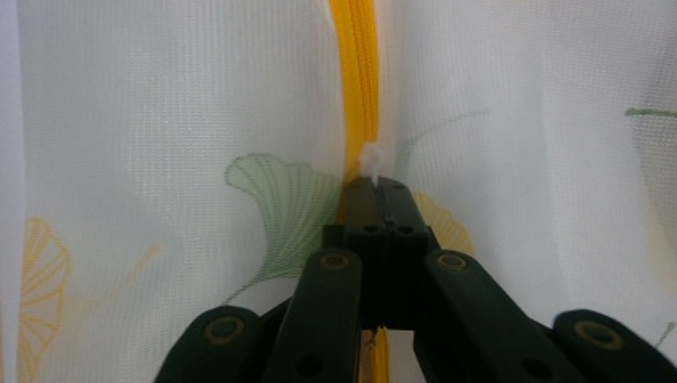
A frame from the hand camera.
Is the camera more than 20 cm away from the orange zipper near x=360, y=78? nope
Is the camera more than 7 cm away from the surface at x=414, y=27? yep
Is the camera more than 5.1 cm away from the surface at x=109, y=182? yep
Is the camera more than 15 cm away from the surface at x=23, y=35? nope
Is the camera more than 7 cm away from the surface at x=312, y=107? yep
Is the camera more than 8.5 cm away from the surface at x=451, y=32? yep
